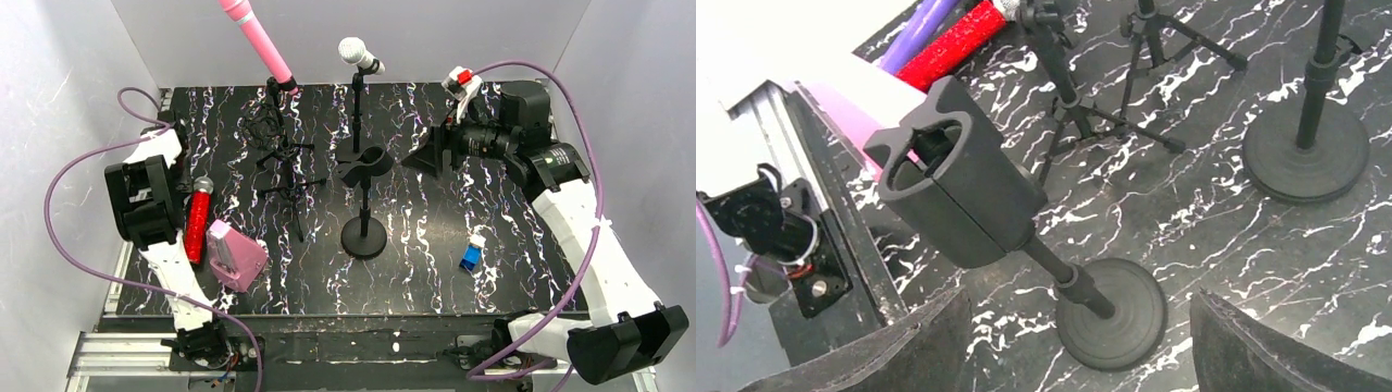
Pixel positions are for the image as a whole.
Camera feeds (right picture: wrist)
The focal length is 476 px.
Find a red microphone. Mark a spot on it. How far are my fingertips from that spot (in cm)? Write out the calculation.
Where the fingertips would meet: pixel (1078, 299), depth ≈ 14.9 cm
Red microphone: pixel (956, 40), depth ≈ 60.3 cm
Forward = object depth − fingertip depth = 60.3 − 14.9 = 45.4 cm
Right of the fingertips ≈ -16.1 cm
Down from the fingertips ≈ -26.9 cm
Total distance = √(forward² + right² + down²) = √(45.4² + (-16.1)² + (-26.9)²) = 55.2 cm
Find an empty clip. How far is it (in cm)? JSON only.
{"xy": [956, 189], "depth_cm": 15.2}
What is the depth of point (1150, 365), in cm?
44.1
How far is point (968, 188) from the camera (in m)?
0.155
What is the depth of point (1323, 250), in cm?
43.2
